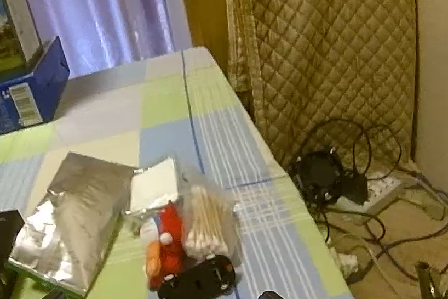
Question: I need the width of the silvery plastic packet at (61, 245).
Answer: 8.2 centimetres, roughly.

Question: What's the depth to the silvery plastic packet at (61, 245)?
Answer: It's roughly 38.0 centimetres from the lens.

